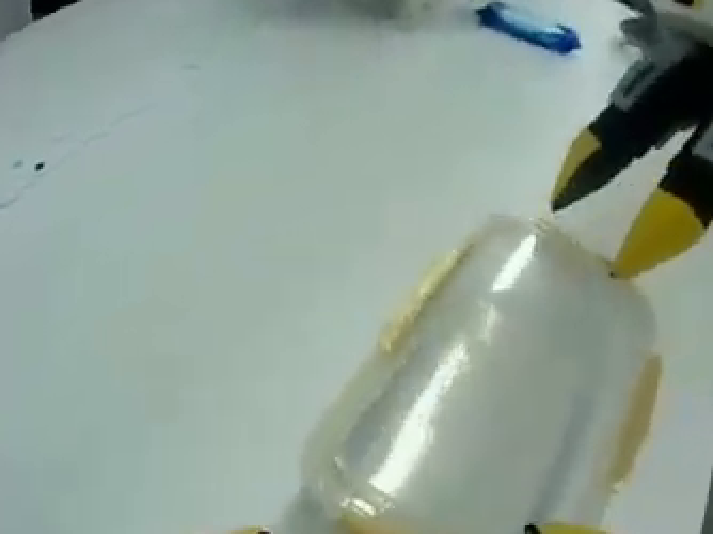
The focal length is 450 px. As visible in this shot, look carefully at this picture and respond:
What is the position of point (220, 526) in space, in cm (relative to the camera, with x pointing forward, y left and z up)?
(18.0, 6.7, -11.9)

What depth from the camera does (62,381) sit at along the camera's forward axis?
0.715 ft

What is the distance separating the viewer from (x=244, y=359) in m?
0.240

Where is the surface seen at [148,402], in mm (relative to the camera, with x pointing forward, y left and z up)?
(217, 113, -69)

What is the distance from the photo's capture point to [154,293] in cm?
26.3

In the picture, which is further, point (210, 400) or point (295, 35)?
point (295, 35)

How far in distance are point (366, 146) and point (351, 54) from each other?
20.6 cm

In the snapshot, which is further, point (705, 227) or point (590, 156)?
point (590, 156)

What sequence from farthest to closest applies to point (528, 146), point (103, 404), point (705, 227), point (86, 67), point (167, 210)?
point (86, 67), point (528, 146), point (167, 210), point (103, 404), point (705, 227)

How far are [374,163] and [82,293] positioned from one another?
242 millimetres

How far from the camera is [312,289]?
0.905ft

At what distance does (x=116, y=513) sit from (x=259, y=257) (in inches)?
6.98

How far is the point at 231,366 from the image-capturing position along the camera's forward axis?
9.34 inches

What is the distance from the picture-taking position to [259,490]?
0.195 metres

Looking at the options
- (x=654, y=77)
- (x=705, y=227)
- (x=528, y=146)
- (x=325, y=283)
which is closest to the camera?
(x=705, y=227)

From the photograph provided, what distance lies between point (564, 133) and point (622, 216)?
13.2cm

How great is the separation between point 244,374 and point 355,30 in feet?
1.701

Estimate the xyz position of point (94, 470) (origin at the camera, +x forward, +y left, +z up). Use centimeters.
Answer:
(18.8, 13.9, -9.9)

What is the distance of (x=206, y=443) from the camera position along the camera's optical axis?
8.16 inches

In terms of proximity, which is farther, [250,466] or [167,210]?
[167,210]

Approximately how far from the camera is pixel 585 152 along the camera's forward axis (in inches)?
8.55

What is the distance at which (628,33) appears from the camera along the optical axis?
0.800 metres

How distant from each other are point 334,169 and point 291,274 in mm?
111
